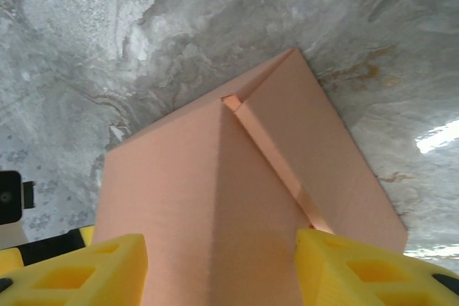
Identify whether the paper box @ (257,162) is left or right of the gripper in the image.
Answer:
right
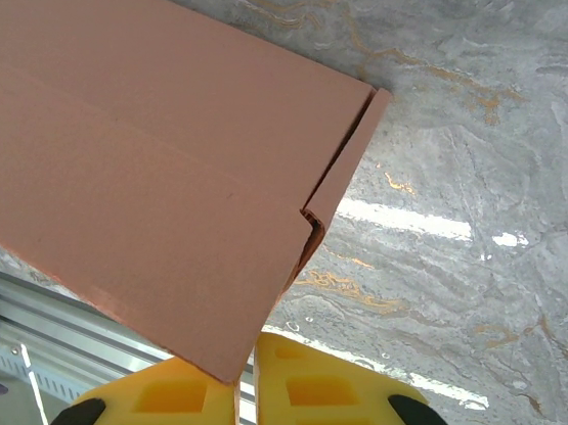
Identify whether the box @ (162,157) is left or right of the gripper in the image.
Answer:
left
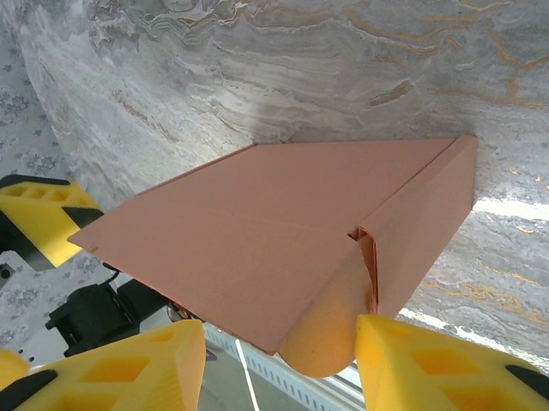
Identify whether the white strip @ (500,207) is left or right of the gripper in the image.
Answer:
right
